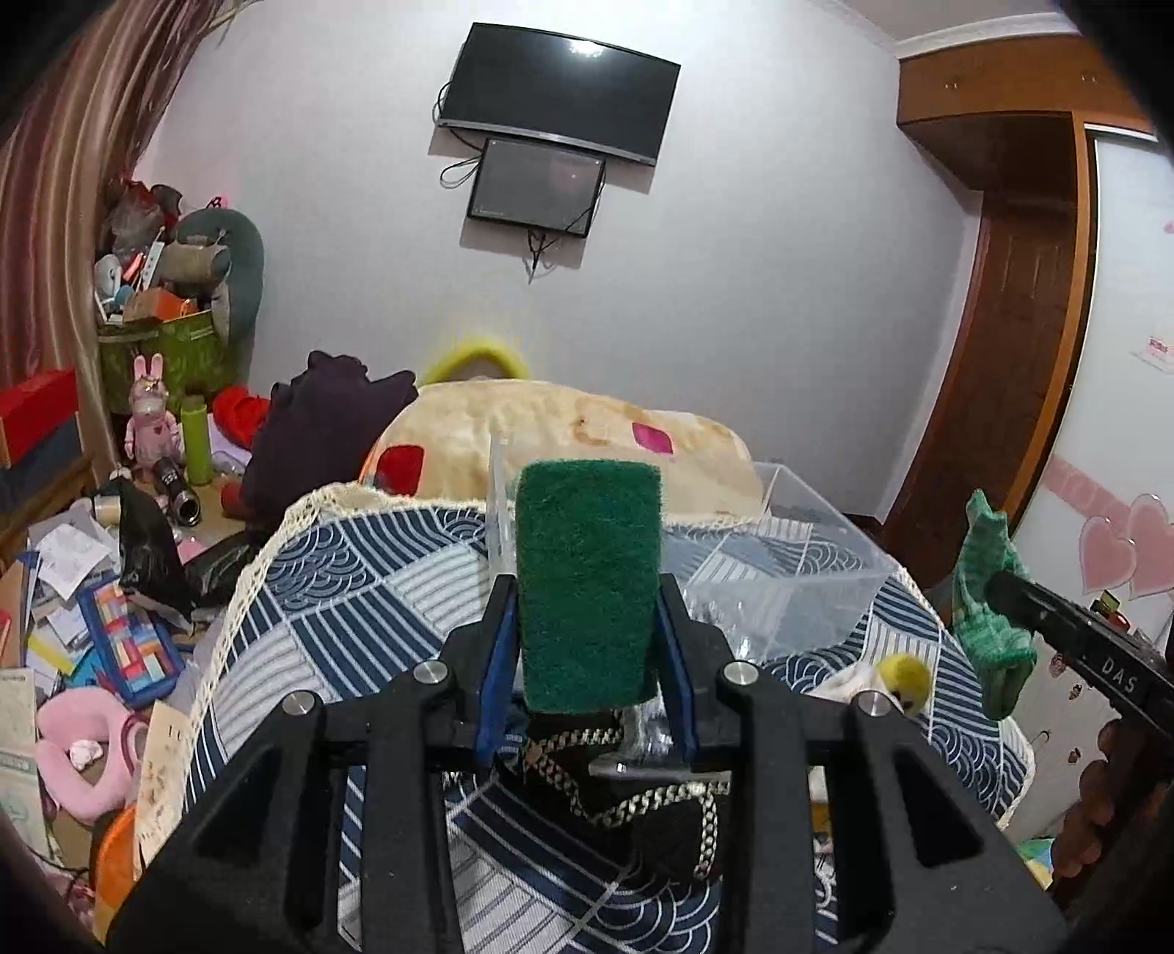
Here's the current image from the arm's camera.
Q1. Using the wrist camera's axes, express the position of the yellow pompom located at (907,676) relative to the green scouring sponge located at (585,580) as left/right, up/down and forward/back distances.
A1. right 0.193 meters; down 0.098 meters; forward 0.102 meters

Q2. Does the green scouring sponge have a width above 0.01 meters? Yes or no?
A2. yes

